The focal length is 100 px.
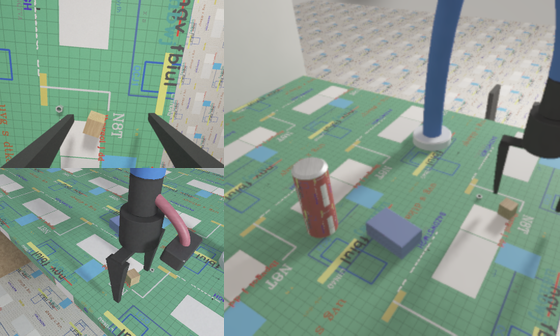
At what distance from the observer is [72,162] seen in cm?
17.6

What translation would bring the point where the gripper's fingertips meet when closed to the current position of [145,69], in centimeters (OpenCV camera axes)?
(4.9, -6.4, 1.3)

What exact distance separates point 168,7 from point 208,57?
106.2cm

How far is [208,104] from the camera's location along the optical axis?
3.105 ft

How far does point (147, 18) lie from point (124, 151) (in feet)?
0.669

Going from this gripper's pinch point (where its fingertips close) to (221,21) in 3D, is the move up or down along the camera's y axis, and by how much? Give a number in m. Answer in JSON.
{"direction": "up", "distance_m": 0.545}

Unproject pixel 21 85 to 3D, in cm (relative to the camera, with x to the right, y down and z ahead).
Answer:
(-13.3, 0.2, 15.1)

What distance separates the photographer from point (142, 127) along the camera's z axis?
0.531 feet

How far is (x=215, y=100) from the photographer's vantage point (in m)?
0.940

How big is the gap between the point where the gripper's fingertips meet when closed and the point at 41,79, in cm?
11.4

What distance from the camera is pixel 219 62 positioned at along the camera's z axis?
0.876 meters

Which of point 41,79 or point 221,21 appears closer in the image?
point 41,79

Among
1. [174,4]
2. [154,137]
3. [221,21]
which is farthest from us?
[221,21]

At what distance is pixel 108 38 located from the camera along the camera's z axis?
0.451 ft

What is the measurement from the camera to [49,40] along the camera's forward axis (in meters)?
0.139

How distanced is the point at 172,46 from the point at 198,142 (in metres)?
1.344

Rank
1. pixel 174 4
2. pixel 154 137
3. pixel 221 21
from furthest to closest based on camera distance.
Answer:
pixel 221 21 → pixel 154 137 → pixel 174 4

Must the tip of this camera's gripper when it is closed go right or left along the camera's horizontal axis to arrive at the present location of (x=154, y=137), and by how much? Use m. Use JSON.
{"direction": "right", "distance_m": 0.070}

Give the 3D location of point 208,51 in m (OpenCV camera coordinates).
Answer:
(0.817, -0.275, 0.859)

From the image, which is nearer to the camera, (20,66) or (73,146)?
(20,66)

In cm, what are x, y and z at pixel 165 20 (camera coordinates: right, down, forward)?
(7.0, -8.3, 13.3)

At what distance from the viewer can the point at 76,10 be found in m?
0.132

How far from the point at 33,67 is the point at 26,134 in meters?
0.110

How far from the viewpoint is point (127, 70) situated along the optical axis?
0.477 ft

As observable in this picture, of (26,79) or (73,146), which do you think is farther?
(73,146)

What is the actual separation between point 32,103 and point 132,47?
0.171 metres

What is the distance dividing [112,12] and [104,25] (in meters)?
0.019
